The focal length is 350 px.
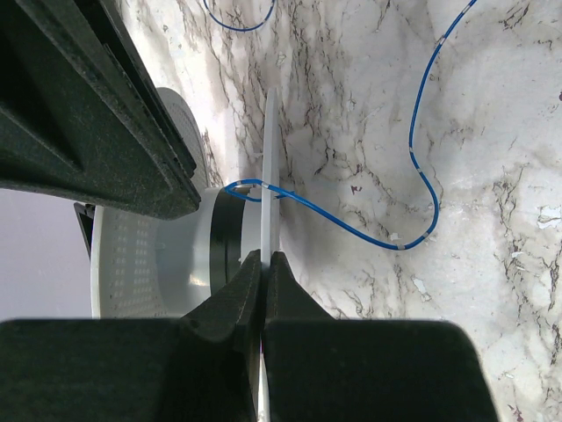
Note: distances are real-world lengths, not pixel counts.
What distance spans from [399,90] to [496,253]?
121 mm

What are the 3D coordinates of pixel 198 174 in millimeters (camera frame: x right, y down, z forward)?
(-59, -28, 239)

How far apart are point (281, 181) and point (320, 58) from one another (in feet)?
0.355

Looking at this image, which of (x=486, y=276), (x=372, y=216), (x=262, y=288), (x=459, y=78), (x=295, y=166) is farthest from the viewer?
(x=295, y=166)

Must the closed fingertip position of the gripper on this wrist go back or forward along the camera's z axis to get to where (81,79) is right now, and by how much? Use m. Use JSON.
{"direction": "back", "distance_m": 0.068}

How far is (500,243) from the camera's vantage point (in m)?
0.213

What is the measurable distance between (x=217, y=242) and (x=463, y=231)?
0.159 m

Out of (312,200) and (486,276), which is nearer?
(486,276)

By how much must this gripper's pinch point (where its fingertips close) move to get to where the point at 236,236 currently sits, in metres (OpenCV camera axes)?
(-0.018, -0.008, 0.034)

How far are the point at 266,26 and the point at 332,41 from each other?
60mm

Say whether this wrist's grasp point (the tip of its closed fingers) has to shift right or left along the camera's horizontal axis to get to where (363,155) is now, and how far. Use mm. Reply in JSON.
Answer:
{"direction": "right", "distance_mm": 64}

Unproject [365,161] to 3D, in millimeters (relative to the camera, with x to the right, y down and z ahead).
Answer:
(60, -39, 251)

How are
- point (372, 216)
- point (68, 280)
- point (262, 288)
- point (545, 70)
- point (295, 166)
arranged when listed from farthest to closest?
point (68, 280)
point (295, 166)
point (372, 216)
point (545, 70)
point (262, 288)

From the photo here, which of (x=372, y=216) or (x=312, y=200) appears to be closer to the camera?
(x=372, y=216)

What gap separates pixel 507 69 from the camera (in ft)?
0.594

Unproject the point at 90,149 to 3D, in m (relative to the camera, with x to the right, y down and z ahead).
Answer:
(-0.052, -0.018, 0.092)

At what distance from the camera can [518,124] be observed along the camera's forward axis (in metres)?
0.187

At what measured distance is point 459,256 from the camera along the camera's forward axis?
9.16 inches

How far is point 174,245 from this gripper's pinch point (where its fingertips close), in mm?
61

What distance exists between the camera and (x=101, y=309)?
0.129 metres

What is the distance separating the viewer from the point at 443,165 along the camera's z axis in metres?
0.219

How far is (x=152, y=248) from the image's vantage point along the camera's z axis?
0.569 ft

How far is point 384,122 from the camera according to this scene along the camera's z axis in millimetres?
232

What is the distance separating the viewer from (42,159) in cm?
9.0

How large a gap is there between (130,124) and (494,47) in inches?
7.47

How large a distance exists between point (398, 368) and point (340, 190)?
24.8cm

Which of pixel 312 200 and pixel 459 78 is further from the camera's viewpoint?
pixel 312 200
